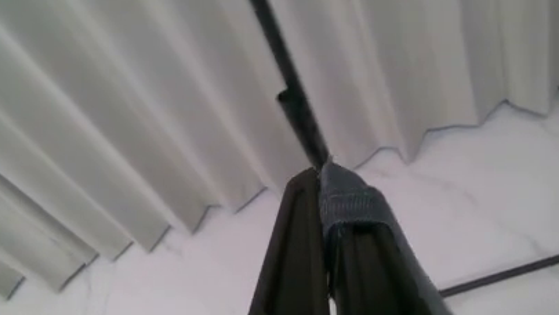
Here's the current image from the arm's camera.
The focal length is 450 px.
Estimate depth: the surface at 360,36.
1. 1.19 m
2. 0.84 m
1.
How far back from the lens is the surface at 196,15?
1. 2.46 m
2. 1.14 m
2.
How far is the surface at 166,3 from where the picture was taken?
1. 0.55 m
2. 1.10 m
2.
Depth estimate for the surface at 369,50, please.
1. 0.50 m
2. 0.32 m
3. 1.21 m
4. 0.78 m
3.
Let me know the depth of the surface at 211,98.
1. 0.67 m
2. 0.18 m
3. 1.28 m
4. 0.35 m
3.
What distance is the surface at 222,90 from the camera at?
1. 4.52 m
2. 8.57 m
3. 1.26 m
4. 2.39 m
3.
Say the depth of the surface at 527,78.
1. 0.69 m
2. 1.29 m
2.
